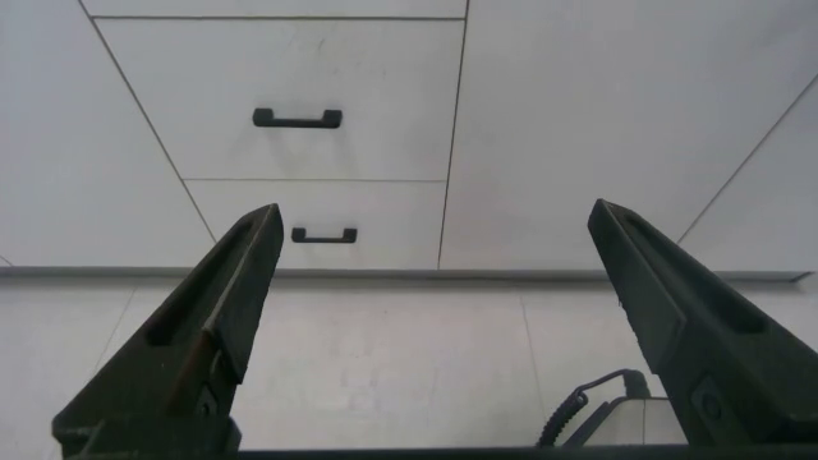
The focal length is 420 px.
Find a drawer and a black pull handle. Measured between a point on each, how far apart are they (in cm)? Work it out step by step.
Drawer: at (211, 69), depth ≈ 45.7 cm
Black pull handle: at (265, 120), depth ≈ 48.6 cm
Offset across the image ≈ 7.0 cm
Depth offset = 48.6 - 45.7 = 2.9 cm
Total distance = √(offset across the image² + depth offset²) = √(7.0² + 2.9²) = 7.6 cm
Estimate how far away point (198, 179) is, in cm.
58.5
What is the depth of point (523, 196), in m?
0.610
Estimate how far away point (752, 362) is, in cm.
7.1
